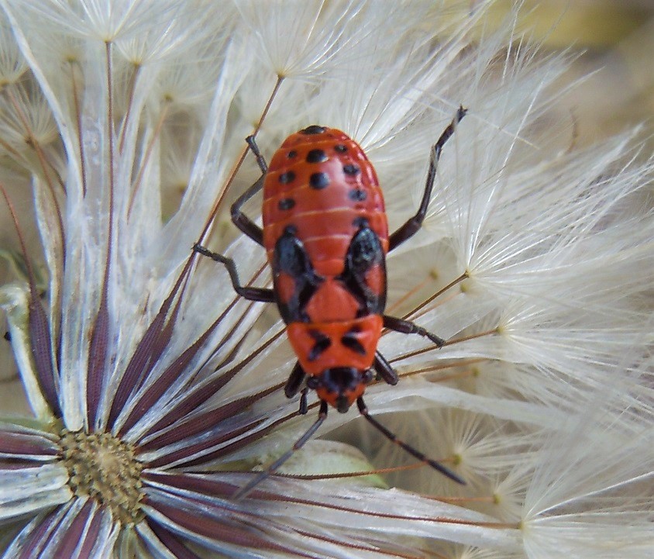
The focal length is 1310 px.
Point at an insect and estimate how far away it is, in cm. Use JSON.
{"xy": [330, 268], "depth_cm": 4.6}
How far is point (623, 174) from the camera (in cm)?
5.2
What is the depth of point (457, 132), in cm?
5.1
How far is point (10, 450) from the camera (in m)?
0.046
